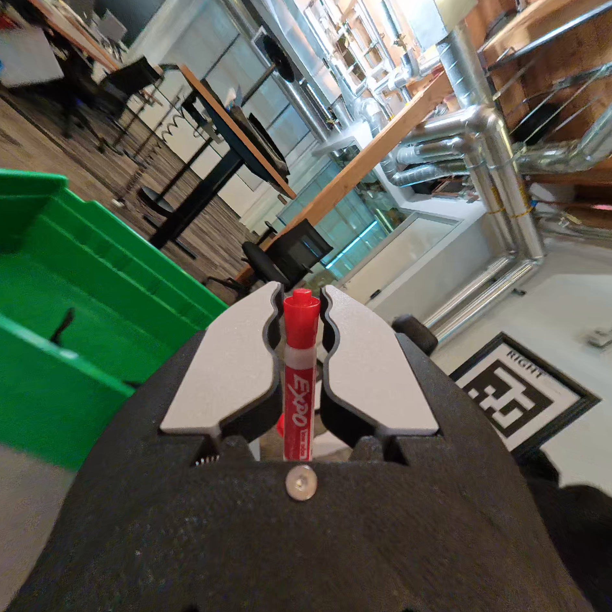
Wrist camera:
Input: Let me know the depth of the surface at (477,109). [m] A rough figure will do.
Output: 2.0
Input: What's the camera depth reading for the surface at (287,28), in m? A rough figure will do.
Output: 3.8
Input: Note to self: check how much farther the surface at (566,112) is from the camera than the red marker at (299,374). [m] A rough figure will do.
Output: 2.2
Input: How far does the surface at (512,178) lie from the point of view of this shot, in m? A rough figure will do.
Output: 2.1
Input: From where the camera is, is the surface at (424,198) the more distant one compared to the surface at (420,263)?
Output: Yes.
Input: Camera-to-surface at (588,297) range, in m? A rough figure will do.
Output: 2.2
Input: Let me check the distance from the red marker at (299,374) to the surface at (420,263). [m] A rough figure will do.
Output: 3.2
